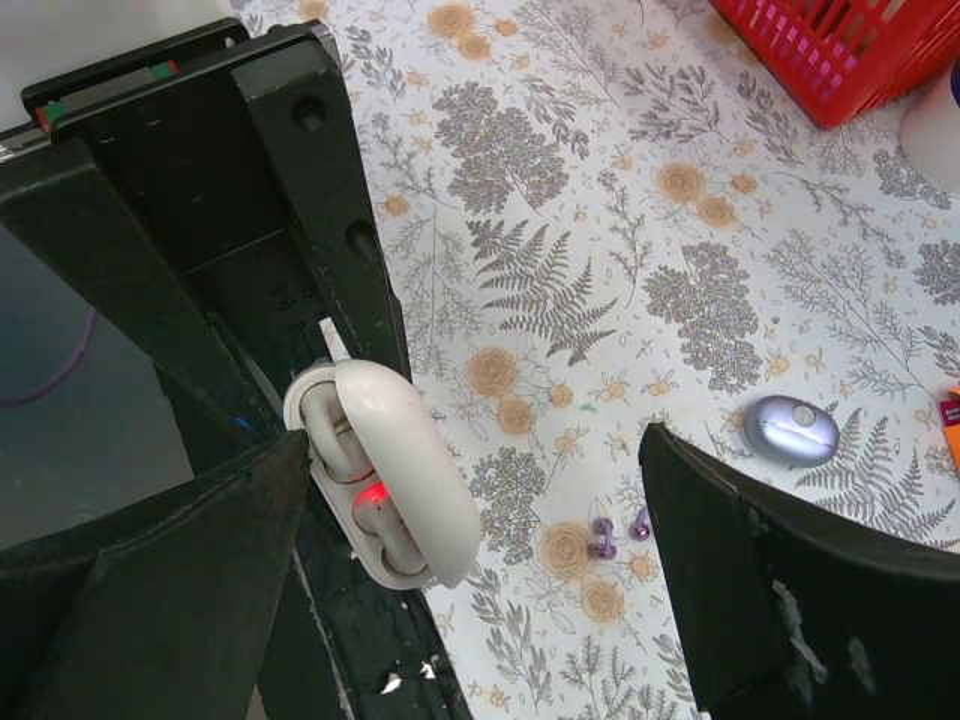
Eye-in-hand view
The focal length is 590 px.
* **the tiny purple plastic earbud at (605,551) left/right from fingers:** right by 9 cm
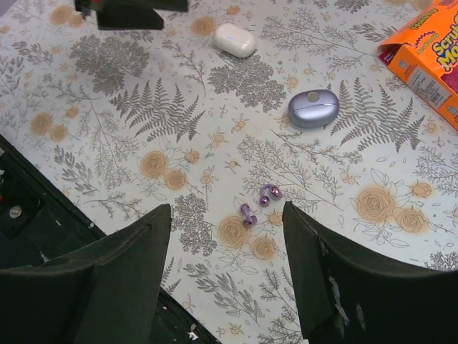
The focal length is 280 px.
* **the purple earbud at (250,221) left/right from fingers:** right by 3 cm
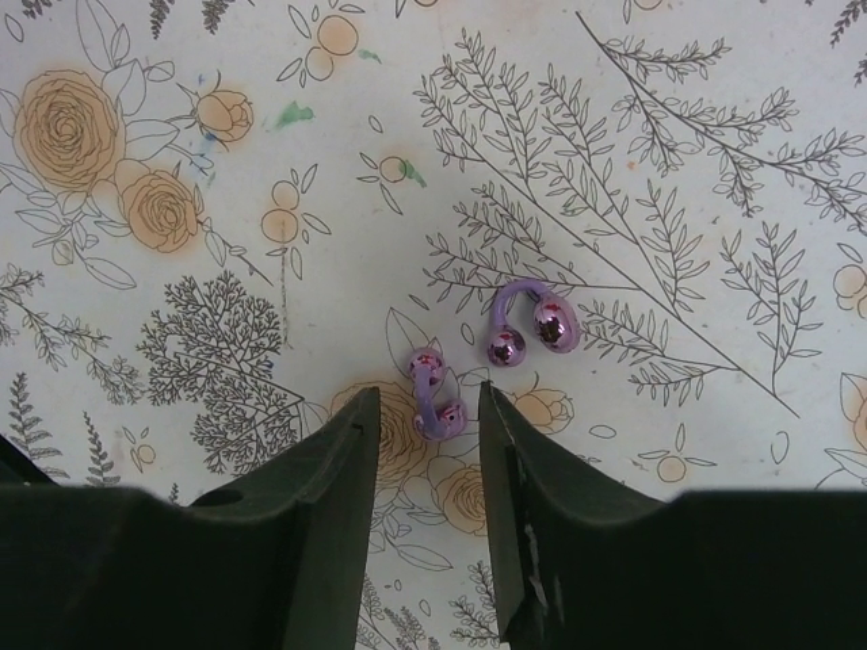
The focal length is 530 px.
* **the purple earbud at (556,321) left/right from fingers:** right by 4 cm
